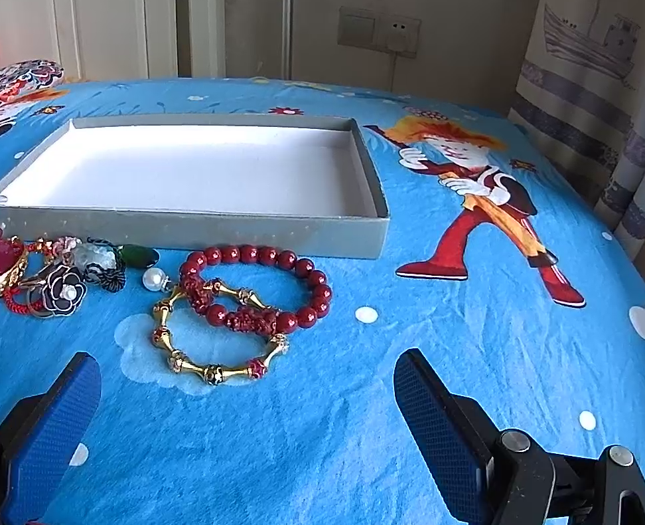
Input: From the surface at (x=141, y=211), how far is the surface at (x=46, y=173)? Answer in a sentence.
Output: A straight line from the surface at (x=141, y=211) to the surface at (x=46, y=173) would be 162 millimetres long.
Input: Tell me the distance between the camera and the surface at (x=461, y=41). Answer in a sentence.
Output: The distance between the lens and the surface at (x=461, y=41) is 762 millimetres.
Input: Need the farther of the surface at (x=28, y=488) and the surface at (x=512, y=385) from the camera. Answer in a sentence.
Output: Comparing how far the surface at (x=28, y=488) and the surface at (x=512, y=385) are from the camera, the farther is the surface at (x=512, y=385).
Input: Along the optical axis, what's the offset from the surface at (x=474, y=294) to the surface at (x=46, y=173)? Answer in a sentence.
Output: The camera's distance to the surface at (x=46, y=173) is greater than its distance to the surface at (x=474, y=294) by 49 millimetres.
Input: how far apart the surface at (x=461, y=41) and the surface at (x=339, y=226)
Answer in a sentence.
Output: The segment joining the surface at (x=461, y=41) and the surface at (x=339, y=226) has a length of 745 millimetres.
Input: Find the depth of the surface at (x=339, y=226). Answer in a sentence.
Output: The distance between the lens and the surface at (x=339, y=226) is 251 millimetres.
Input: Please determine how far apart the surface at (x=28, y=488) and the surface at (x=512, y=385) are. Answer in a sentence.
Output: The real-world distance between the surface at (x=28, y=488) and the surface at (x=512, y=385) is approximately 220 millimetres.
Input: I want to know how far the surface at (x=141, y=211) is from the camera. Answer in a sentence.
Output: The surface at (x=141, y=211) appears at a camera distance of 236 millimetres.
